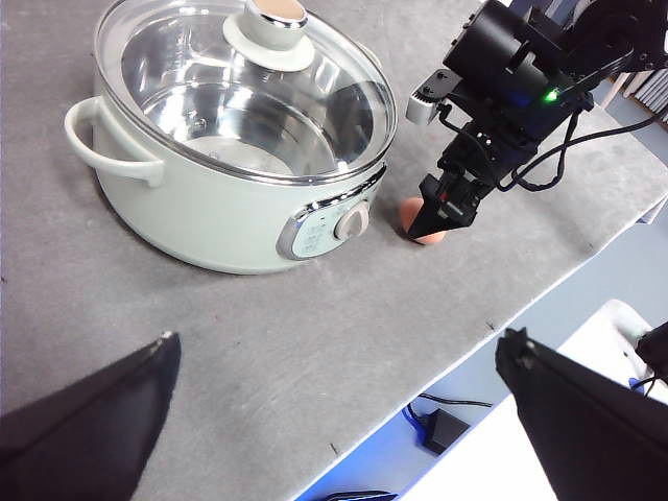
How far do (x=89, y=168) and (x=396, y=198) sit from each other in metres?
0.324

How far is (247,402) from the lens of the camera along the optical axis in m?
0.364

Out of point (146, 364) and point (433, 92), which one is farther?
point (433, 92)

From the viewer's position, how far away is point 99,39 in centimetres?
33.7

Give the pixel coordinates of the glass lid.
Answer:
[245, 90]

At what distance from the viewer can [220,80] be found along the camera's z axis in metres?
0.465

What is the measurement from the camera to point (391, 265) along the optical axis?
499mm

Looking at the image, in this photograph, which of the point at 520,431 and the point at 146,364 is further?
the point at 520,431

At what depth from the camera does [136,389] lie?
0.106m

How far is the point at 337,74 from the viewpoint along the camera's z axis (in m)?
0.464

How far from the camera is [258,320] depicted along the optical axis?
1.338ft

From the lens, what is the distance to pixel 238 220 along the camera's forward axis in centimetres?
34.3

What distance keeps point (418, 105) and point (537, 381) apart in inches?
12.36

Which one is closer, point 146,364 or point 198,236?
point 146,364

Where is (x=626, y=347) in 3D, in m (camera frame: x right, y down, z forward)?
(0.320, 0.108, 0.535)

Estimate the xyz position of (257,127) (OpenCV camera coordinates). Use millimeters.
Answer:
(-90, -132, 506)

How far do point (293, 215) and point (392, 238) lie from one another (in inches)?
7.80

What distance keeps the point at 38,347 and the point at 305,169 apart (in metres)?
0.285
